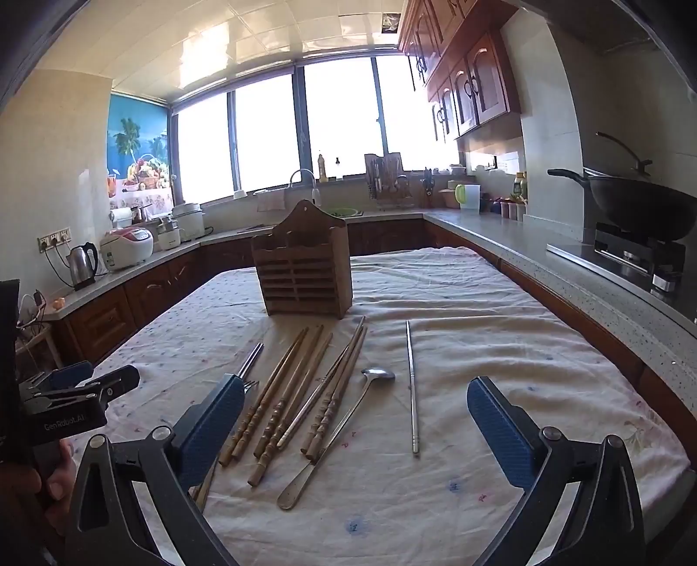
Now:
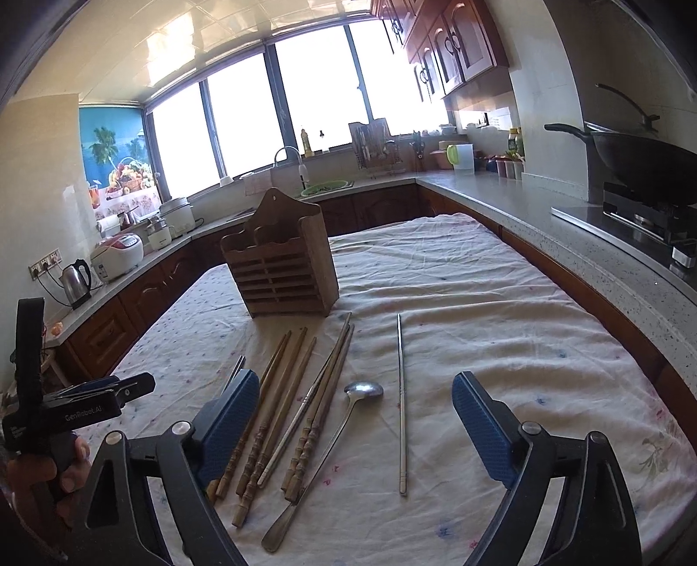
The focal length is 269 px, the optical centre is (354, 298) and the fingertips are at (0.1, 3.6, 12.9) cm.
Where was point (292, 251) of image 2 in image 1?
[319, 256]
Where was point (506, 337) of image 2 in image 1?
[501, 342]
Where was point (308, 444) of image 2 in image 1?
[328, 412]
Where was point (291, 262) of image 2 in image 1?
[317, 265]
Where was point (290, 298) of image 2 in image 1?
[310, 298]
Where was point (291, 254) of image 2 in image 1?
[318, 258]
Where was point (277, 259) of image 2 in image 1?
[304, 261]
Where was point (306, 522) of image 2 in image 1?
[324, 479]
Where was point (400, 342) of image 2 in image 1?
[409, 341]
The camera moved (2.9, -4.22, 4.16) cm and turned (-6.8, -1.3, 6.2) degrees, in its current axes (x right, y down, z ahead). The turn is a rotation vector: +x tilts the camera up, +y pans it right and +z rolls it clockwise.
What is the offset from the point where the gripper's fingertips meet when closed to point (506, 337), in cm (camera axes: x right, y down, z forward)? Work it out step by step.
Match in image 1: (501, 342)
Lens distortion: large, but it has little effect on this depth
With the camera's turn undone = (501, 342) rotated by (6.8, 1.3, -6.2) degrees = (510, 294)
Shift in y = 294 − 337 = -43 px
Pixels from centre = 294 − 298 = -4 px
Depth = (focal length × move down − pixels from centre × move ahead) ÷ shift = (269 × (-4.22) − (-4) × 4.16) ÷ (-43) = (-1135.18 − (-16.64)) ÷ (-43) = -1118.54 ÷ (-43) = 26.0 cm
Right of the camera ≈ 16.8 cm
Down from the camera ≈ 4.2 cm
From the fingertips = (right, down, depth) − fingertips = (16.8, 4.2, 26.0) − (0.1, 3.6, 12.9) = (16.7, 0.6, 13.1) cm
If I closed now, would that point be between the fingertips? no
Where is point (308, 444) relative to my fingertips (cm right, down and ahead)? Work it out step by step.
Match in image 1: (328, 412)
Lens distortion: too large to triangulate
Depth ≈ 19.2 cm
Right of the camera ≈ -3.7 cm
Down from the camera ≈ 11.8 cm
From the fingertips = (right, down, depth) − fingertips = (-3.7, 11.8, 19.2) − (0.1, 3.6, 12.9) = (-3.8, 8.2, 6.3) cm
If I closed now, would that point be between the fingertips? no
